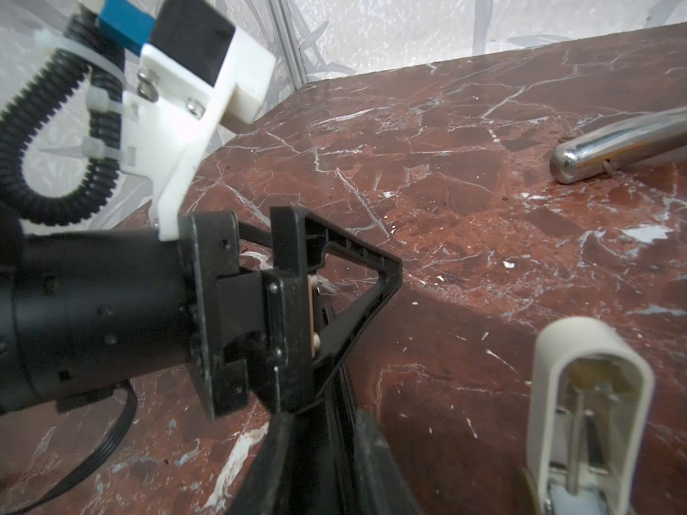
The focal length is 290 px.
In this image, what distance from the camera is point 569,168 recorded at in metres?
0.22

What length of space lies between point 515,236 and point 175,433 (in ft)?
0.83

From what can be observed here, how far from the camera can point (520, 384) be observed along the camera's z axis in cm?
14.8

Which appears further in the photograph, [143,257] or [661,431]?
[661,431]

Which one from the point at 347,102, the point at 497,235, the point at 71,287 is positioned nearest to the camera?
the point at 71,287

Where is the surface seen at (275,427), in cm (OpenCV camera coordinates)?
(-2.0, 4.6, 8.3)

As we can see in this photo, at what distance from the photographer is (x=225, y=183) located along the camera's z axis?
40.1cm

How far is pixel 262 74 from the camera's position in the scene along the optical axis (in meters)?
0.12

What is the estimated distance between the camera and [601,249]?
0.19 meters

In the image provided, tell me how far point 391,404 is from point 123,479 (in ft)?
0.52

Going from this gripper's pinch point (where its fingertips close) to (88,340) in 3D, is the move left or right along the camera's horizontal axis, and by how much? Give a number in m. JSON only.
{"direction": "left", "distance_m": 0.072}

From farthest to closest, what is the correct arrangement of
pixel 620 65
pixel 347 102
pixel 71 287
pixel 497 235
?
pixel 347 102
pixel 620 65
pixel 497 235
pixel 71 287

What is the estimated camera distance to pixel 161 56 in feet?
0.31

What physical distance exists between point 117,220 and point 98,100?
0.47m

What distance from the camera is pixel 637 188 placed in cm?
21.7

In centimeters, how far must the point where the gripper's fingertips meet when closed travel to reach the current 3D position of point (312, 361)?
1.9

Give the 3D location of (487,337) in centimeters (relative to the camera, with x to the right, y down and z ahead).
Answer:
(7.9, 4.2, 16.8)

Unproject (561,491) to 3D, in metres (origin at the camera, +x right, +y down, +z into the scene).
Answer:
(0.072, 0.072, 0.102)

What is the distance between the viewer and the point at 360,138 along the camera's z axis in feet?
1.27

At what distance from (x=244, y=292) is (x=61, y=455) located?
203 millimetres

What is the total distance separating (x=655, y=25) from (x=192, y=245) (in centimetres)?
57.5

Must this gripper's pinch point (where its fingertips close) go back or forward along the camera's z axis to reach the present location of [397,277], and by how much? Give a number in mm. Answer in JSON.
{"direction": "forward", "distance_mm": 59}

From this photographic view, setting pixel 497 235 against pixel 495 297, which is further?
pixel 497 235

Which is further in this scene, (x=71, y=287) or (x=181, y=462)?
(x=181, y=462)

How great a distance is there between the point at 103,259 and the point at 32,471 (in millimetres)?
195

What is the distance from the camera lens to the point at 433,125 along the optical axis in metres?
0.36

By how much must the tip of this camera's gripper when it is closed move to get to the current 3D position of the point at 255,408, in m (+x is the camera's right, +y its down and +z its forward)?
(-0.043, 0.033, 0.074)
